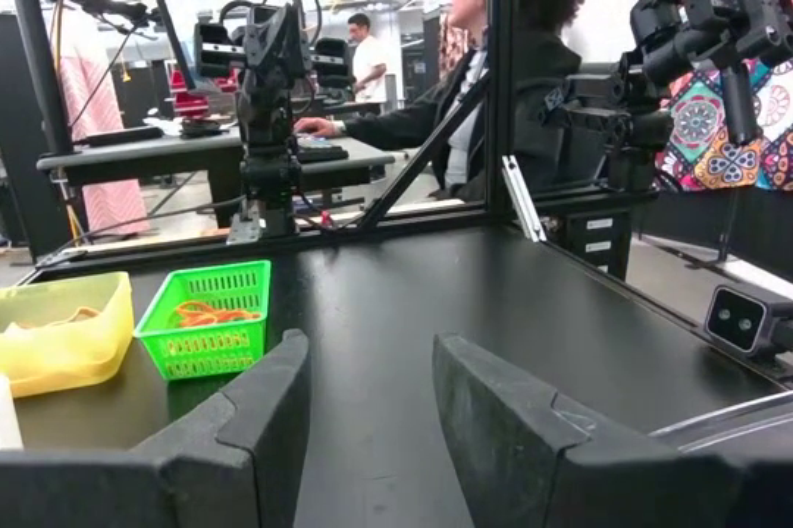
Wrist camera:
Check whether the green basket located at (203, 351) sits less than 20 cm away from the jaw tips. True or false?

false

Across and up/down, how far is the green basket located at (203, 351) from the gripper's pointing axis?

12.1 cm left; 15.2 cm down

